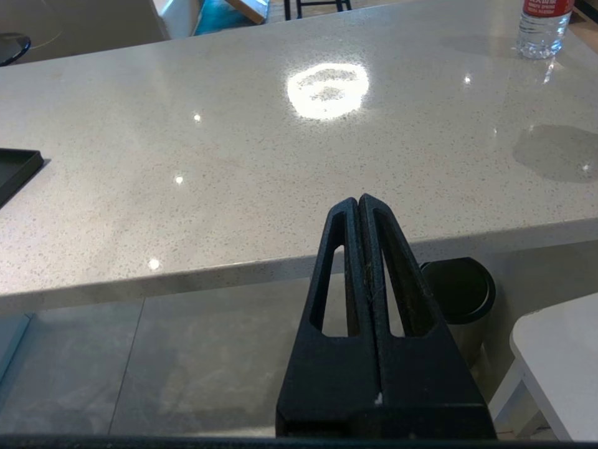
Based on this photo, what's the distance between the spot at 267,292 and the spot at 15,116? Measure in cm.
Looks like 83.4cm.
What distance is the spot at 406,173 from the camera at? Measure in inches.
That's 17.8in.
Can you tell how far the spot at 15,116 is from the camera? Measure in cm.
Roughly 69.1cm from the viewpoint.
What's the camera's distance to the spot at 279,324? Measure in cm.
About 123.4cm from the camera.
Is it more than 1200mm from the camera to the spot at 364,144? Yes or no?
No.
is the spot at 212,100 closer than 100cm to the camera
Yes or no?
Yes.
